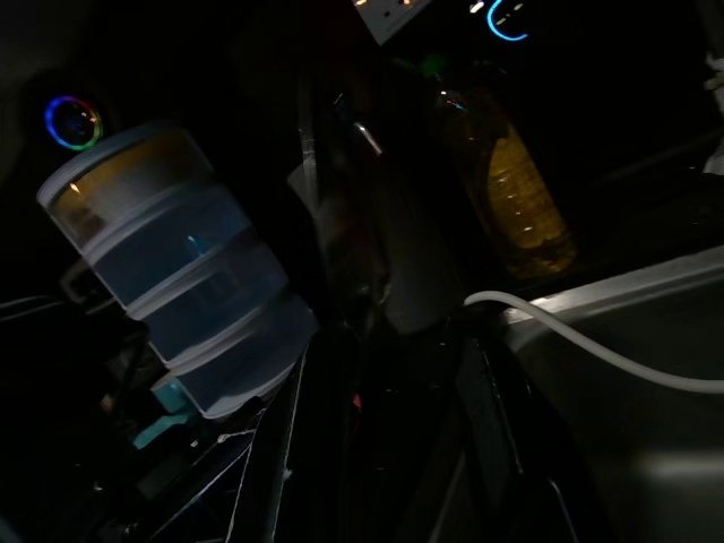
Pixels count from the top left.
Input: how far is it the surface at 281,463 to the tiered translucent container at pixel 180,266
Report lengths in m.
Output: Approximately 0.586 m.
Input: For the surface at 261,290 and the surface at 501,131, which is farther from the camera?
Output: The surface at 261,290.
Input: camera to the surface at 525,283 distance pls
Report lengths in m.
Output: Approximately 0.481 m.
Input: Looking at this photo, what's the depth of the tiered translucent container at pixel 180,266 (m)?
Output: Approximately 0.604 m.
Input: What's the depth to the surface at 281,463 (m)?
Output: Approximately 0.064 m.
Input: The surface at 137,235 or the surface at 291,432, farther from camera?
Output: The surface at 137,235.
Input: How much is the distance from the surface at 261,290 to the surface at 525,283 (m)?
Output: Approximately 0.357 m.
